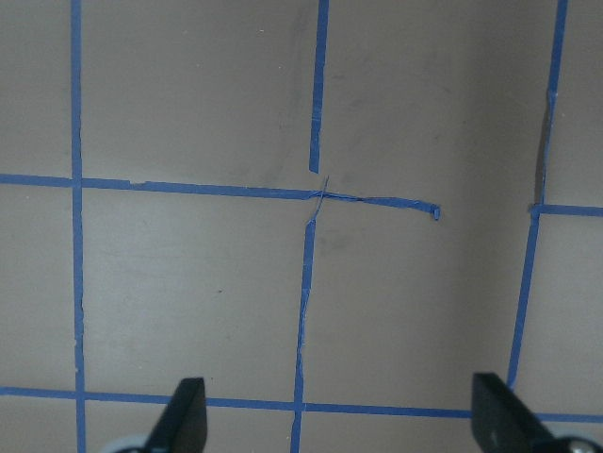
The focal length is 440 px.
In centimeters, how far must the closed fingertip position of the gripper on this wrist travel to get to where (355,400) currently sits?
36.2

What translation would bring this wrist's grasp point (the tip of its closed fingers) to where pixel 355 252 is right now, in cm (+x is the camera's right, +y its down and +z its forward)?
(4.4, -3.2, 30.6)

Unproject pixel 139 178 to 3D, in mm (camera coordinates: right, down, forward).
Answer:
(-168, -51, 453)

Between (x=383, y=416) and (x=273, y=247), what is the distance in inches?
9.08

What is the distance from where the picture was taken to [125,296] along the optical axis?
472mm

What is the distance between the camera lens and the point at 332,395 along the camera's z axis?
491 millimetres

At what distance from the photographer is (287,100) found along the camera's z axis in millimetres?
442

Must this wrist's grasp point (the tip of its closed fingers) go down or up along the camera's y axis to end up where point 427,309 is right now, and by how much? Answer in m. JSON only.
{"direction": "down", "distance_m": 0.030}

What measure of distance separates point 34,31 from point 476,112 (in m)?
0.449

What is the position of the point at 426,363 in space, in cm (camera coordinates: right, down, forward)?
(13.8, 15.1, 48.6)

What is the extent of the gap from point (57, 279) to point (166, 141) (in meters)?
0.191

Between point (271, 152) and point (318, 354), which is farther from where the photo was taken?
point (318, 354)

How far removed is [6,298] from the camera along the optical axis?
18.53 inches

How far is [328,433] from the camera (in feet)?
1.635

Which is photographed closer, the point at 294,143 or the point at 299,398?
the point at 294,143

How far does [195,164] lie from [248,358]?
0.713 feet

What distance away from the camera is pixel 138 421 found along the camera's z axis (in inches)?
19.43

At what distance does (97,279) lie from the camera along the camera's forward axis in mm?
468

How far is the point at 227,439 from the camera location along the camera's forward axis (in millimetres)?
498

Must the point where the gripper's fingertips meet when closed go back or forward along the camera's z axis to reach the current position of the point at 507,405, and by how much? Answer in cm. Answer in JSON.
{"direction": "back", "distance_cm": 3.8}

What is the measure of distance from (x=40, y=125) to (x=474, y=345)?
1.689 ft

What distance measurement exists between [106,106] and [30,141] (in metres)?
0.088

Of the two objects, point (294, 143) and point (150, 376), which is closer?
point (294, 143)

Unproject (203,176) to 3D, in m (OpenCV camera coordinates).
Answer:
(-0.102, -0.054, 0.453)

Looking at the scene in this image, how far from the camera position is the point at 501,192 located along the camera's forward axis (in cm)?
45.8
